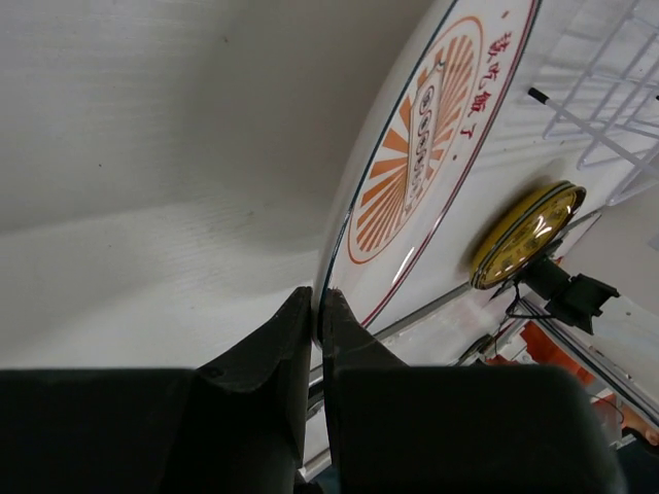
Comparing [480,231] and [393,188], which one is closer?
[393,188]

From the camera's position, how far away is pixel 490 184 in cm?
32.6

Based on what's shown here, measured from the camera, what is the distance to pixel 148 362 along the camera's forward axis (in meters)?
0.197

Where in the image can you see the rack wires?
(608,93)

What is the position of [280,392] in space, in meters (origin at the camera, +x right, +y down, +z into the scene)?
(-0.009, 0.024, 0.070)

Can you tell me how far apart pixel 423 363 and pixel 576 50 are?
62.2cm

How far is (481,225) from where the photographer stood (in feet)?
1.278

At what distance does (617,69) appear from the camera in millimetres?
328

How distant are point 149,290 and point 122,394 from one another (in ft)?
0.462

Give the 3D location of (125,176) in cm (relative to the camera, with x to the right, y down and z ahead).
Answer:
(-6.2, -2.3, 12.0)

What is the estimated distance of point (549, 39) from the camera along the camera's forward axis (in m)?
0.224

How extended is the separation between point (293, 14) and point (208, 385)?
115 mm

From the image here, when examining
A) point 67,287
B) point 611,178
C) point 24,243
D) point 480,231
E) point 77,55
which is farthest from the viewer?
point 611,178

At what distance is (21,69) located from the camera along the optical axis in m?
0.088

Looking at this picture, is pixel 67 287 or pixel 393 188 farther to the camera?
pixel 393 188

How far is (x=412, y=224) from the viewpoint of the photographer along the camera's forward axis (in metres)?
0.219

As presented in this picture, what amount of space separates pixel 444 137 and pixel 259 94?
95mm

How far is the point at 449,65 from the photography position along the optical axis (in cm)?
15.5
